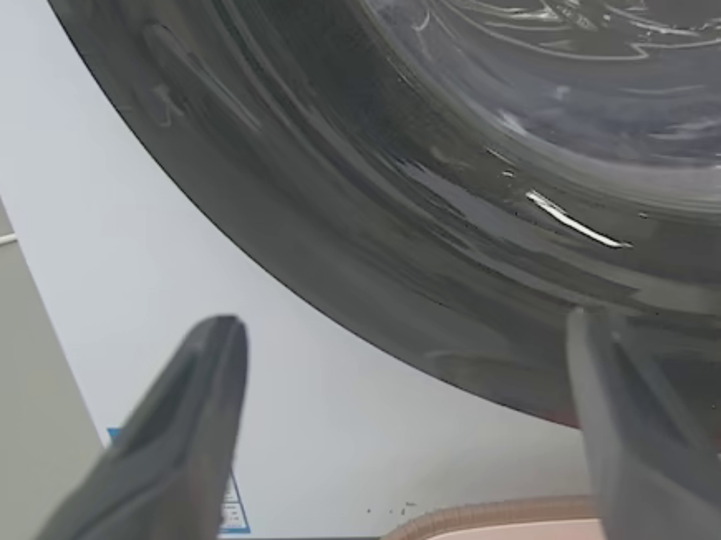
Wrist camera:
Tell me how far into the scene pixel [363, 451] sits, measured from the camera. 49 cm
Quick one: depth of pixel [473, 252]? 34 cm
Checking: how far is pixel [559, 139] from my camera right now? 36 cm
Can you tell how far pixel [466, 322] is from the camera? 35 cm
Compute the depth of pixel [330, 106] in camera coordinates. 32 cm
